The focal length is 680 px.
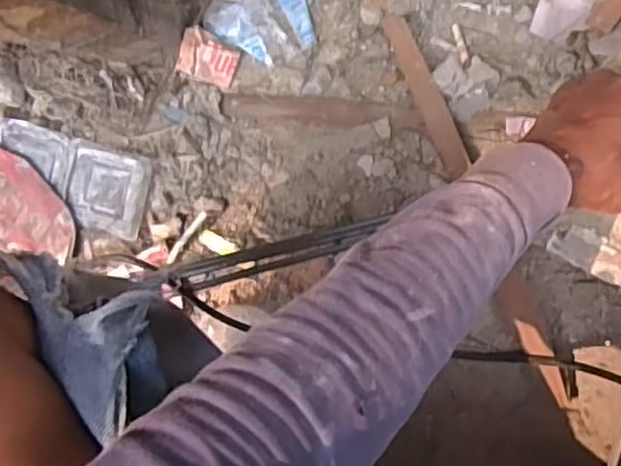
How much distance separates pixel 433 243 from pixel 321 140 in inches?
11.83

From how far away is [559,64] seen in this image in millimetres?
560

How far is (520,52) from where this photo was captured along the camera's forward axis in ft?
1.897

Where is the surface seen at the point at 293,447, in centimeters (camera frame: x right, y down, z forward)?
(-0.6, 8.6, 28.7)

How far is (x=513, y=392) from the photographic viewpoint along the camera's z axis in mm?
594

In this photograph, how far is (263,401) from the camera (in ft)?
0.936

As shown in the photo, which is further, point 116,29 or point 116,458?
point 116,29

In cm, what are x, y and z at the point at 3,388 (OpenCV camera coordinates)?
(-13.0, 6.5, 31.3)

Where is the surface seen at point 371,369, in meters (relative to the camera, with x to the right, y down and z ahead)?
(0.028, 0.060, 0.307)

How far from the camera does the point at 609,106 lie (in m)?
0.383

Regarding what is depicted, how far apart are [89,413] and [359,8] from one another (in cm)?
41.6

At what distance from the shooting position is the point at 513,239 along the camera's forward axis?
34.8 cm

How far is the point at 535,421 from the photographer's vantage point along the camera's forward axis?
58.1cm

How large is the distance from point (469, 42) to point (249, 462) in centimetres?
43.6

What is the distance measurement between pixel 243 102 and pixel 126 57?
0.360 feet

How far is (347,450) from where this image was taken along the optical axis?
0.305 m

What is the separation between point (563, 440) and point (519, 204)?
30.6cm

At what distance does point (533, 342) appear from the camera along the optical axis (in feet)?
1.868

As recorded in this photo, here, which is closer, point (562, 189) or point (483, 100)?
point (562, 189)

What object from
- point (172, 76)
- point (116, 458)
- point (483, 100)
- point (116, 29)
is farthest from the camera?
point (172, 76)

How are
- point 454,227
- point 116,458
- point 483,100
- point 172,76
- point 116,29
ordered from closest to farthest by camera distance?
1. point 116,458
2. point 454,227
3. point 116,29
4. point 483,100
5. point 172,76

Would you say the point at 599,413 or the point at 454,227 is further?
the point at 599,413

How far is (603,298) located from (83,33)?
1.552ft
